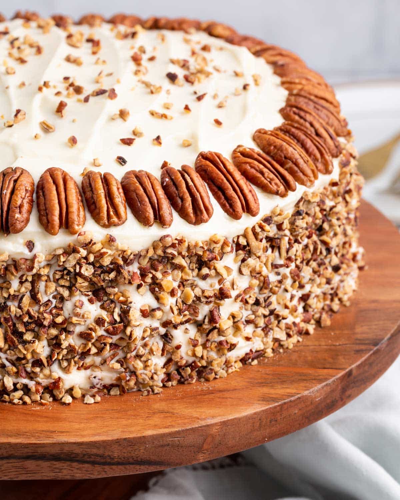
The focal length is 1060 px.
To grasp the toasted pecan near (x=59, y=202), what opening width is needed, in centimeters?
From the image, the width of the toasted pecan near (x=59, y=202) is estimated at 1.5 cm.
how big is the pecan half near (x=227, y=184) lengthwise
I need it in centimeters.
Along its longest axis, the pecan half near (x=227, y=184) measures 3.0 cm.
